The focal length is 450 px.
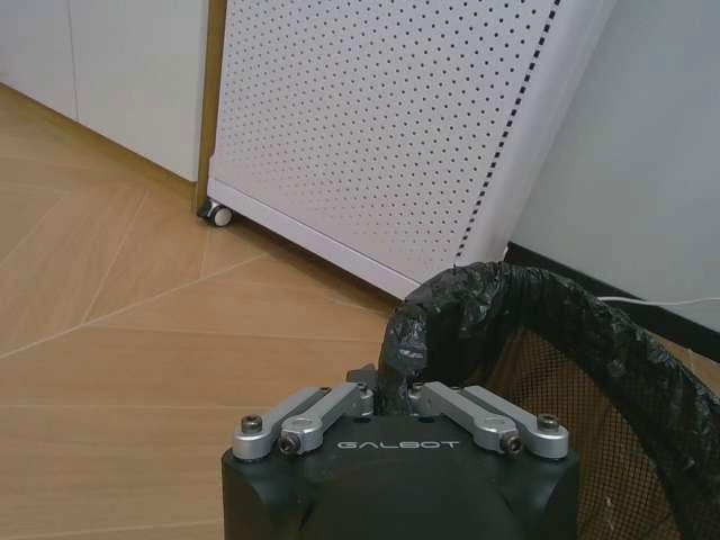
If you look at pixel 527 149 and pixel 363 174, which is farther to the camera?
pixel 363 174

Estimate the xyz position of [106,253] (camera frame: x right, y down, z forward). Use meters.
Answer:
(-0.433, -0.039, 0.746)

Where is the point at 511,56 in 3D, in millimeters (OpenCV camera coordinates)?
(183, -270, 540)

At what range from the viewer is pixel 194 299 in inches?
27.57

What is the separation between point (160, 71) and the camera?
846mm

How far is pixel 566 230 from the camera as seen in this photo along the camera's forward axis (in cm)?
102.7

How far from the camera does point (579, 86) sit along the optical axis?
92.1 centimetres

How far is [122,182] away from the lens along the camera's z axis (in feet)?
3.251

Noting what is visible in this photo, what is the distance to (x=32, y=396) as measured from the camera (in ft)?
1.581

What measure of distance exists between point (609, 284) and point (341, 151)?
70.9cm

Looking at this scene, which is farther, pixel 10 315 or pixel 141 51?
pixel 141 51

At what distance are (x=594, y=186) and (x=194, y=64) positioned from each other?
852 millimetres

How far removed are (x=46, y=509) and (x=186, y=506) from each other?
117 mm

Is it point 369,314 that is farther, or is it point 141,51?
point 141,51

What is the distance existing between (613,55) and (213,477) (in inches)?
39.85

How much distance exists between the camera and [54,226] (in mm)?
777

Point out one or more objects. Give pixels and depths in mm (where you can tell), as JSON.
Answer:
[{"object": "trash bin", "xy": [563, 372]}, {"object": "wooden floor", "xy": [136, 339], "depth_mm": 595}, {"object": "white perforated appliance", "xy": [383, 125], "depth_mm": 656}]

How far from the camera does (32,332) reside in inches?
21.98
